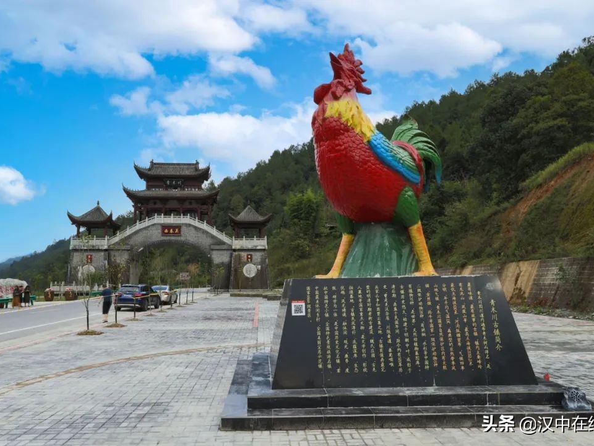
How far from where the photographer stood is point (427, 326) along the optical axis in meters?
4.36

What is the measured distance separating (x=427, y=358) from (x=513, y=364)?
740mm

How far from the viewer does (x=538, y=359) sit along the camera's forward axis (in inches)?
259

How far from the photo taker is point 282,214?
61909mm

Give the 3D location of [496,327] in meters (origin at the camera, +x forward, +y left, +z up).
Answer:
(4.35, -1.77, -0.93)

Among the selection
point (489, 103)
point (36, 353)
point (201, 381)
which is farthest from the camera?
point (489, 103)

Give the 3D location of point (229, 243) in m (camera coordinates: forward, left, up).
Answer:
(33.11, 4.61, -1.38)

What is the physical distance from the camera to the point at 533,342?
8172mm

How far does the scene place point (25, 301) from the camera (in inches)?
822

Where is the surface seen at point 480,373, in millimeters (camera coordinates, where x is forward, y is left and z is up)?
(4196, -1572, -1287)

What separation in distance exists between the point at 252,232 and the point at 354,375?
47.2 metres

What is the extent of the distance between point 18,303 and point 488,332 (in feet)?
68.2

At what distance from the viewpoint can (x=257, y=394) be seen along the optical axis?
391 cm

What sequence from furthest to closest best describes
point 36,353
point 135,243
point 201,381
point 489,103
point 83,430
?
point 135,243
point 489,103
point 36,353
point 201,381
point 83,430

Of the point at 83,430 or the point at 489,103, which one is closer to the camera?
the point at 83,430

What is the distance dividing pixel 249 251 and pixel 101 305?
44.8 ft

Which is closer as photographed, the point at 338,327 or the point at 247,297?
the point at 338,327

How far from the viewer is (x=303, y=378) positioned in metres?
4.12

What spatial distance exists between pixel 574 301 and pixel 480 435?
11.0 m

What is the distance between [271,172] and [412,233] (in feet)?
225

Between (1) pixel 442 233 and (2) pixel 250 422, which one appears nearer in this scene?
(2) pixel 250 422

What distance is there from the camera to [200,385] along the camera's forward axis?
16.8 ft

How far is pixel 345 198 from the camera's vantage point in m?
5.34
